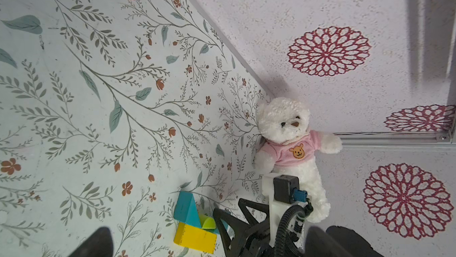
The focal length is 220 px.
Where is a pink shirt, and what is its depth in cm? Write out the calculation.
Location: (291, 153)
Edges: (271, 155), (321, 143)
Size in pixels = √((321 − 271)² + (155 − 143)²) = 51 px
True size ≈ 13.3 cm
Depth = focal length × true size / size in pixels = 220 × 13.3 / 51 = 57.4 cm
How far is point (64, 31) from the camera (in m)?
0.265
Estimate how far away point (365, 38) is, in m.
0.465
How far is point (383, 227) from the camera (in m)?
0.716
